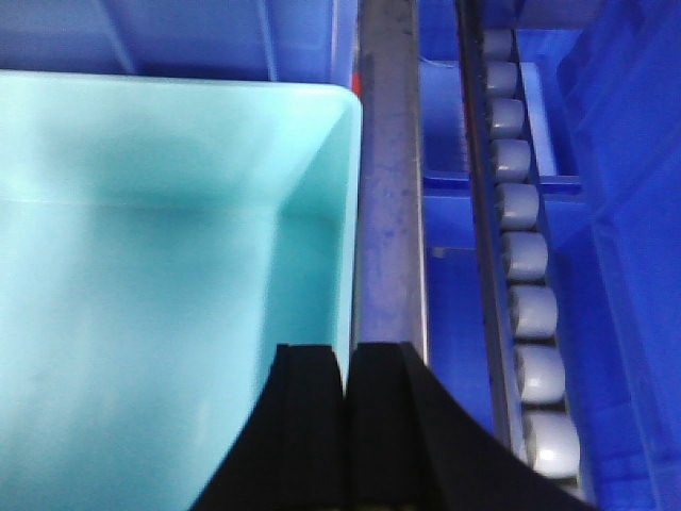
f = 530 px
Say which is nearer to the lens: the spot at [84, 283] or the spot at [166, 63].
The spot at [166, 63].
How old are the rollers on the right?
I can't tell how old the rollers are from a photo.
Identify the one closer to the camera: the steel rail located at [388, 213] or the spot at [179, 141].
the spot at [179, 141]
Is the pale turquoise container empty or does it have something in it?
The part of it that's in view looks empty.
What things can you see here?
I can see a pale turquoise bin, some deep blue plastic surfaces, metal rails, a row of whitish rollers and the dark gripper at the bottom.
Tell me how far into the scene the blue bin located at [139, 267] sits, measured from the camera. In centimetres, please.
About 29 cm from the camera.
